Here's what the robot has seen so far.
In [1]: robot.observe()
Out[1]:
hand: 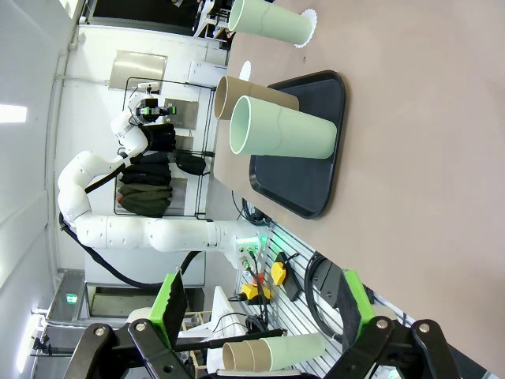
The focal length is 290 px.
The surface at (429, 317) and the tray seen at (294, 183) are 0.37 m apart.
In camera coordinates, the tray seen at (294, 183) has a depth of 0.57 m.
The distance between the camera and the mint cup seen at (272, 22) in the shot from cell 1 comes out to 0.49 m.
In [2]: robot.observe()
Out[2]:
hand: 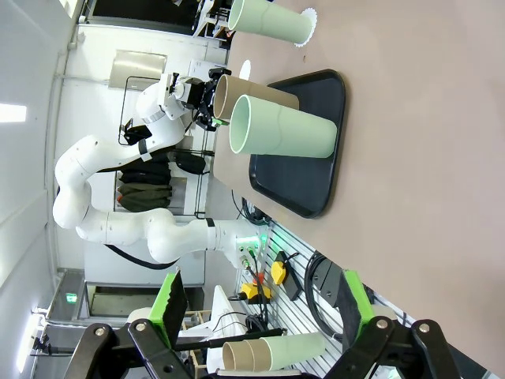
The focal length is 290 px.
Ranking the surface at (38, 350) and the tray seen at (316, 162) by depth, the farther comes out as the surface at (38, 350).
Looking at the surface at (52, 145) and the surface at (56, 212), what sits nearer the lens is the surface at (56, 212).
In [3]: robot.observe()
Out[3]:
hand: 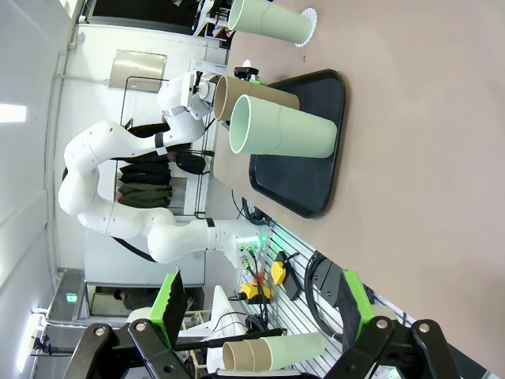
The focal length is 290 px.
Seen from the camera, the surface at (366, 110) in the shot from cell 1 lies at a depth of 0.39 m.
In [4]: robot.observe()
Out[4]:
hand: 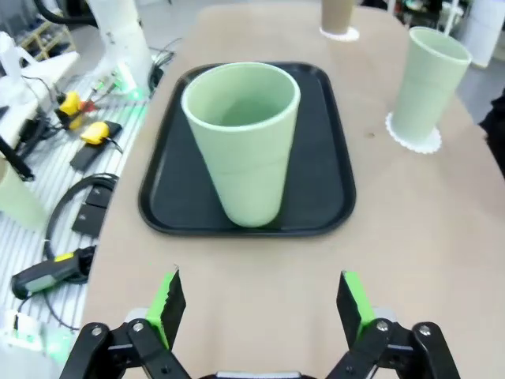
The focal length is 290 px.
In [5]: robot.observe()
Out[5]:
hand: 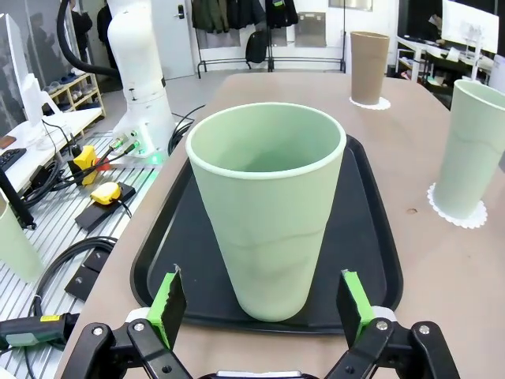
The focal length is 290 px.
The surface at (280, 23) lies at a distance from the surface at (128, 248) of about 3.68 m.
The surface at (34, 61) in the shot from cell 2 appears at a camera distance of 2.36 m.
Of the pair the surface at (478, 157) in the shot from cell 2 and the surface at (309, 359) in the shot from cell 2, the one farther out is the surface at (309, 359) in the shot from cell 2.
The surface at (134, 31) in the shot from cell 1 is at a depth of 3.53 m.
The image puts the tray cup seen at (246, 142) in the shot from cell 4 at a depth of 0.19 m.
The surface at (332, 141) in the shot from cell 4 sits 0.38 m from the camera.
